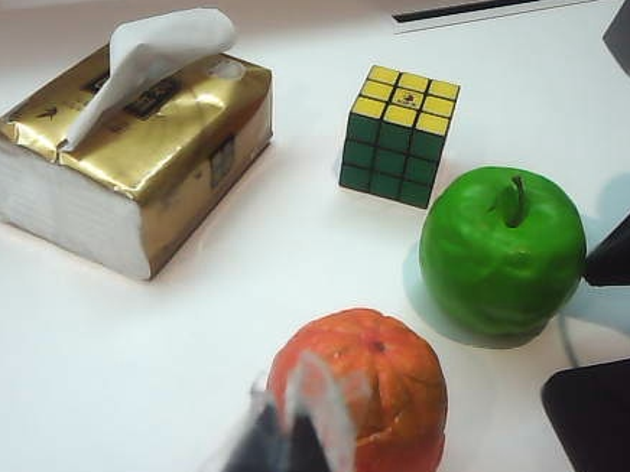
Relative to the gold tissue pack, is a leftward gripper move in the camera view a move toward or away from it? Toward.
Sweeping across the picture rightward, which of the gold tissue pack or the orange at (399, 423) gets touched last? The orange.
